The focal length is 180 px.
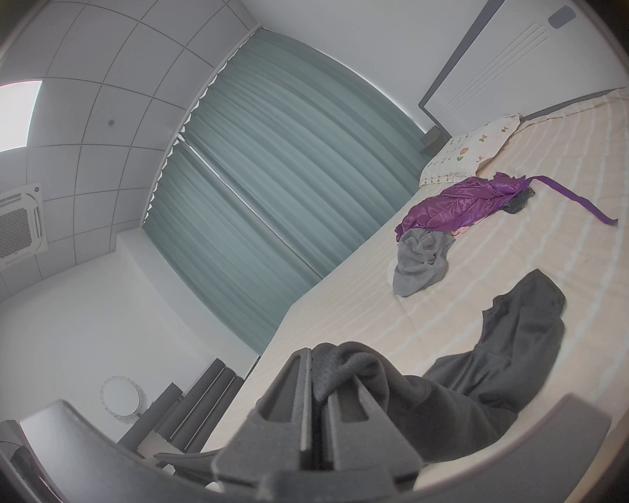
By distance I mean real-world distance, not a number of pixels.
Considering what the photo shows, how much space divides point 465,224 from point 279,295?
1926mm

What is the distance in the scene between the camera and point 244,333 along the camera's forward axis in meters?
2.381

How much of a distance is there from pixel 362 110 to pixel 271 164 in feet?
3.263

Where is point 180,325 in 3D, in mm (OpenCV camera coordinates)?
(-1790, 975, 1994)

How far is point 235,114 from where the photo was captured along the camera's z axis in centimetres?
160.1

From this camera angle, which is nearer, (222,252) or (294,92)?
(294,92)

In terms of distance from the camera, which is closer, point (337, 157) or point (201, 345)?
point (337, 157)

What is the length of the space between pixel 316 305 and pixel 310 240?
85.4 centimetres

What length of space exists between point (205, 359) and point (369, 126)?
3.338 m

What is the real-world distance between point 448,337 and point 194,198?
2.543m

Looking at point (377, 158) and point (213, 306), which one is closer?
point (377, 158)

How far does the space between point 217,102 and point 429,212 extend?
239.5cm

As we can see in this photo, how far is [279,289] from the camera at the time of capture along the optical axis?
6.710ft

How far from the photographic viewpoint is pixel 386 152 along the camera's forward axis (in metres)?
1.470

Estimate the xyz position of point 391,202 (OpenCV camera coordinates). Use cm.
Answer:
(69.6, -44.4, 157.8)

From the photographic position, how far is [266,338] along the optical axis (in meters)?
2.308

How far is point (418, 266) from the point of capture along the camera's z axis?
1.440 ft

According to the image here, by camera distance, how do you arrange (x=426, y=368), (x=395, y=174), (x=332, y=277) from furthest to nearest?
(x=395, y=174) > (x=332, y=277) > (x=426, y=368)

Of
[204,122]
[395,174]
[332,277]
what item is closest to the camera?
[332,277]

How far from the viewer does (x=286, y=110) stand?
1.512 meters

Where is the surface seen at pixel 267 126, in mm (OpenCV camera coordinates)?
(-461, -1236, 1588)

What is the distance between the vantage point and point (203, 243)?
2105mm

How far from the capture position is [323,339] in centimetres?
66.2
